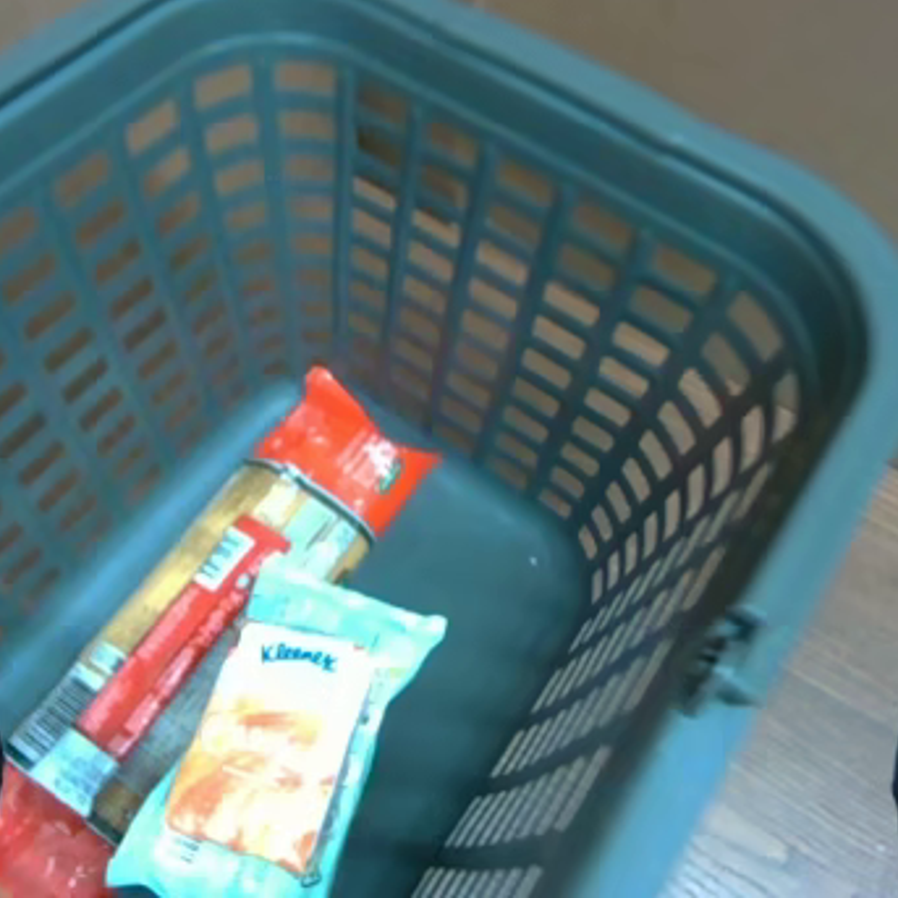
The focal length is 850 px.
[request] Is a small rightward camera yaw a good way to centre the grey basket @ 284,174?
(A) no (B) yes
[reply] (A)
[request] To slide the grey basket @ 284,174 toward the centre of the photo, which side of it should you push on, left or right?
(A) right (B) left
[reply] (B)
